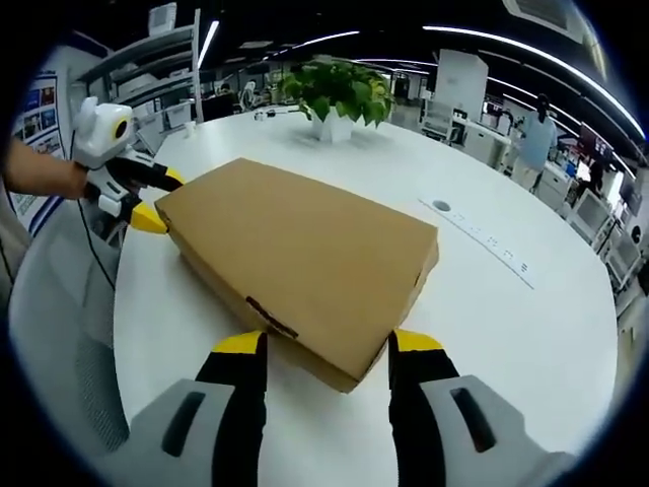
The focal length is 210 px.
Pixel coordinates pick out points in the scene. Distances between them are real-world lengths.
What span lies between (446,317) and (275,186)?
0.800 ft

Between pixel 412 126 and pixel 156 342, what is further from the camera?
pixel 412 126

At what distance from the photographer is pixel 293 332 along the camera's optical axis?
102 millimetres

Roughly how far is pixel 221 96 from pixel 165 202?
286.9 centimetres

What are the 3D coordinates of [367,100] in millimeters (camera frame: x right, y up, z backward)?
(121, 402, -517)

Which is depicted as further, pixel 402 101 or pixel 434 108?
pixel 402 101

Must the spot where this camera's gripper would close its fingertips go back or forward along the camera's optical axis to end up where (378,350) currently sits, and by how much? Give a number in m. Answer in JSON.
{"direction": "back", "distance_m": 0.032}

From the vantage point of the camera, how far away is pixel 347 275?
0.432 ft

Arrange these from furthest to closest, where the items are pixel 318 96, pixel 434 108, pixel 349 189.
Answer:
pixel 434 108 > pixel 318 96 > pixel 349 189

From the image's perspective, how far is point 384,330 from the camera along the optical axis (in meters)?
0.104

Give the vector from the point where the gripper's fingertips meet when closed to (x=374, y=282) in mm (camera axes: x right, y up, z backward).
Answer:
(19, 29, 0)

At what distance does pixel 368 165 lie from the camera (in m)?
0.520

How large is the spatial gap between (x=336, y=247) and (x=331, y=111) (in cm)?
58.1

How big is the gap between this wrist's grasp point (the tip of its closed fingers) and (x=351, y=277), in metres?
0.033

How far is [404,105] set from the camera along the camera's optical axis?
4.670 meters

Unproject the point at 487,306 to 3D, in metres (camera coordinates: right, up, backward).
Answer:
(0.213, -0.088, -0.213)

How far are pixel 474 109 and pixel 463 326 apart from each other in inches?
224.59

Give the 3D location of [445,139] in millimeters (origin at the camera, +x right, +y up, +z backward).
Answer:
(1765, 1477, -2537)

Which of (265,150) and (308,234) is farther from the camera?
(265,150)

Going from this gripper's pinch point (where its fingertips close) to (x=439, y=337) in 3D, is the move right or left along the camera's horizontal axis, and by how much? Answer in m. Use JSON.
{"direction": "right", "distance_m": 0.112}

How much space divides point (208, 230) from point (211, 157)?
0.564 m

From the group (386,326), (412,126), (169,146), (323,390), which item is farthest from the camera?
(412,126)

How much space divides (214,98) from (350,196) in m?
2.911

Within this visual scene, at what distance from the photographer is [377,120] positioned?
555 millimetres

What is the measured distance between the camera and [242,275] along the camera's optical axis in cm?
12.9

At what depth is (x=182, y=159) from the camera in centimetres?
61.4

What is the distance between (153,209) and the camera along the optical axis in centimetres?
36.7
